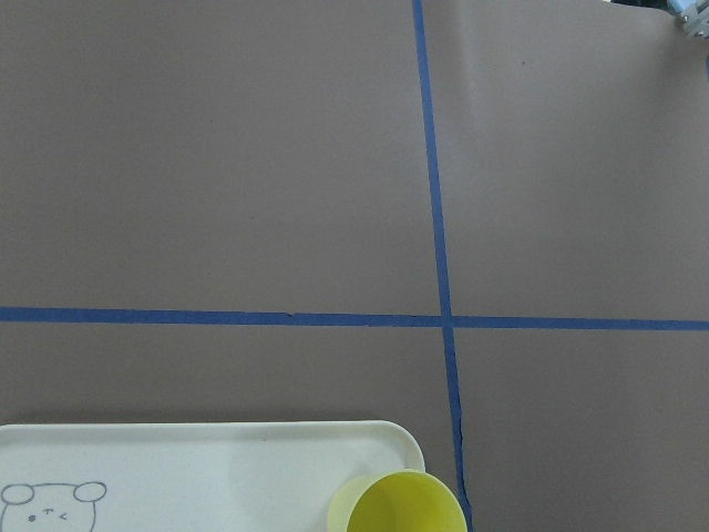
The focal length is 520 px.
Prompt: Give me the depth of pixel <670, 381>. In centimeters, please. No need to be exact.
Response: From where the picture was taken, pixel <670, 381> is about 48 cm away.

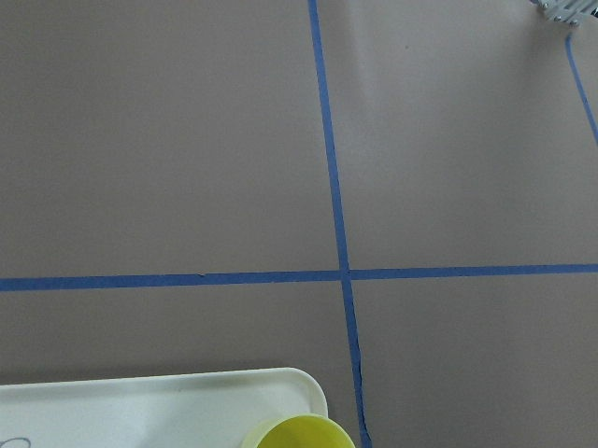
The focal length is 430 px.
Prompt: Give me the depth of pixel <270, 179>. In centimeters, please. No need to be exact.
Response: From where the picture was taken, pixel <270, 179> is about 42 cm away.

